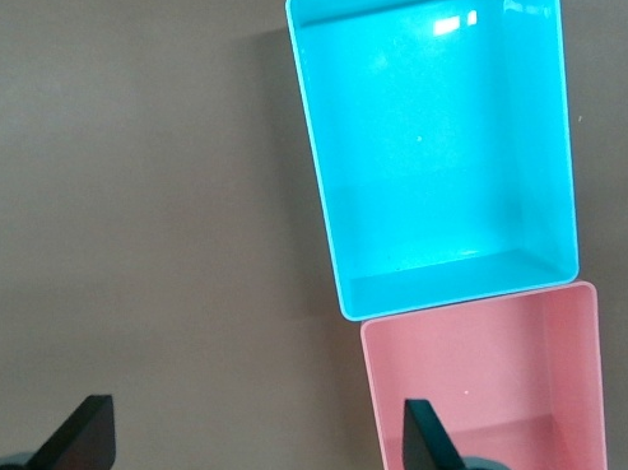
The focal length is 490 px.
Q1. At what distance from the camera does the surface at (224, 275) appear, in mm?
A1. Looks like 590 mm.

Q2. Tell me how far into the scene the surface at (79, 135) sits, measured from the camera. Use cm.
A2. Estimated at 55.0 cm.

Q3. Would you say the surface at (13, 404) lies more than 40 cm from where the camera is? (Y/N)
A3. Y

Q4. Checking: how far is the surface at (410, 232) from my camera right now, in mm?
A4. Estimated at 584 mm.

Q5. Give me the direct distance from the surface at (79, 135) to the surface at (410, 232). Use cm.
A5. That's roughly 39.8 cm.

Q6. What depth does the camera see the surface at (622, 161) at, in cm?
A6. Roughly 57.0 cm from the viewpoint.

